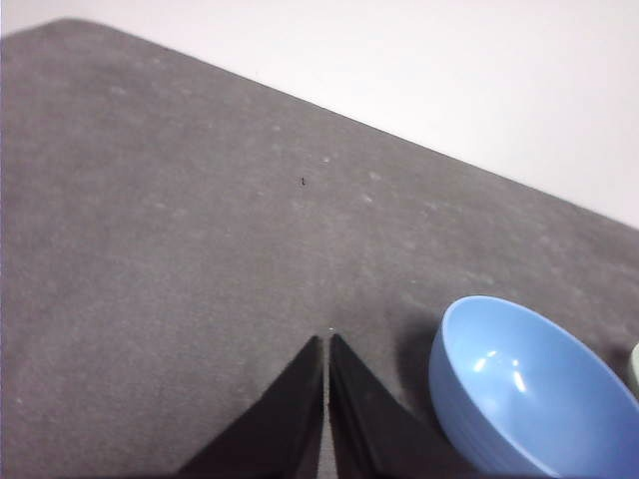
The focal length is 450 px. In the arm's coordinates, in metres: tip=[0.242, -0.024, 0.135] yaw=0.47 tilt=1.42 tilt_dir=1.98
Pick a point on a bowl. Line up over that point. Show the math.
Bowl: pixel (529, 394)
Where the gripper would land: below the image
Error right in the image ≈ 0.186 m
Error up in the image ≈ 0.123 m
Image right, in the arm's axes = (cos(yaw), sin(yaw)) = (cos(0.47), sin(0.47)) = (0.892, 0.453)
Image up, in the arm's axes = (-sin(yaw), cos(yaw)) = (-0.453, 0.892)
Move = error right × image right + error up × image up = 0.186 × (0.892, 0.453) + 0.123 × (-0.453, 0.892) = (0.110, 0.194) m
Goal = tip + move = (0.242, -0.024) + (0.110, 0.194) = (0.352, 0.170) m
Length of the move = √(0.110² + 0.194²) = 0.223 m
Lined up already (within 0.02 m)? 0.223 ≥ 0.02, so no
